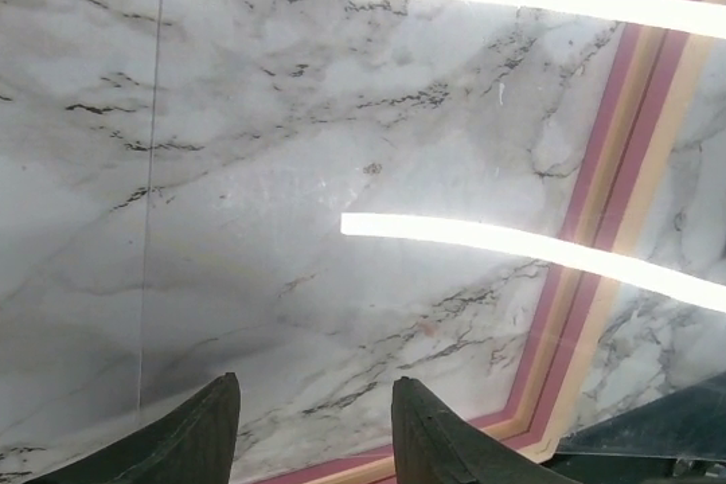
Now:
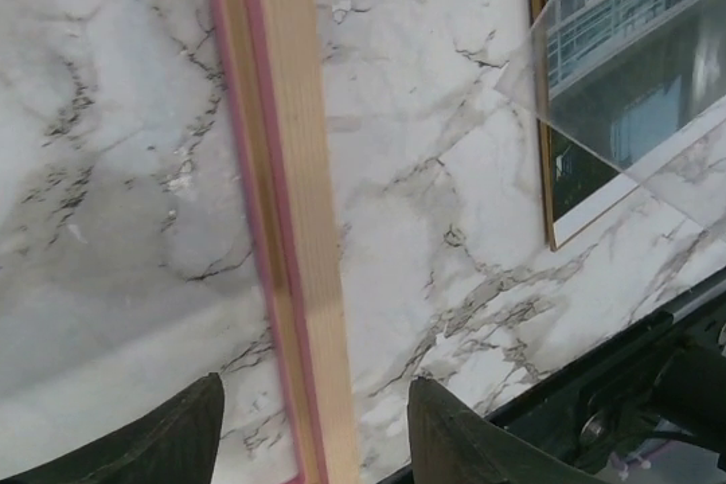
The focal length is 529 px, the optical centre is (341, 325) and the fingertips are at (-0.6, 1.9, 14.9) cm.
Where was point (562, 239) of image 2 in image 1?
out of view
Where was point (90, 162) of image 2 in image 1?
[537, 34]
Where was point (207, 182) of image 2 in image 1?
[584, 89]
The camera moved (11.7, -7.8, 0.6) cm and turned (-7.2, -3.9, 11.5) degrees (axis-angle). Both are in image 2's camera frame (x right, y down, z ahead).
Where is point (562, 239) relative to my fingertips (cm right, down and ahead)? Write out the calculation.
Match in image 1: out of view, so can't triangulate
Depth by eye ≈ 26.6 cm
Right of the camera = (x − centre x) × depth / focal length = (562 − 341) × 26.6 / 529 = 11.1 cm
Down from the camera = (y − centre y) × depth / focal length = (239 − 325) × 26.6 / 529 = -4.3 cm
From the fingertips = (right, down, depth) − fingertips = (11.1, -4.3, 26.6) − (-0.6, 1.9, 14.9) = (11.7, -6.2, 11.7) cm
Between the fingers? no
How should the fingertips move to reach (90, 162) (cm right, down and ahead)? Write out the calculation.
Match in image 1: (537, 34)
Lens distortion: small
Without the rotation = (537, 34) rotated by (7.2, 3.9, -11.5) degrees = (521, -111)
Parallax in x = 521 − 90 = 431 px
Pixels from centre = 521 − 341 = 180 px
Depth = (focal length × move right − pixels from centre × move ahead) / parallax = (529 × 11.7 − 180 × 0.6) / 431 = (6189.3 − 108) / 431 = 6081.3 / 431 = 14.1 cm
Right of the camera = (x − centre x) × depth / focal length = (90 − 341) × 14.1 / 529 = -6.7 cm
Down from the camera = (y − centre y) × depth / focal length = (162 − 325) × 14.1 / 529 = -4.3 cm
From the fingertips = (right, down, depth) − fingertips = (-6.7, -4.3, 14.1) − (-0.6, 1.9, 14.9) = (-6.1, -6.2, -0.8) cm
Between the fingers? no
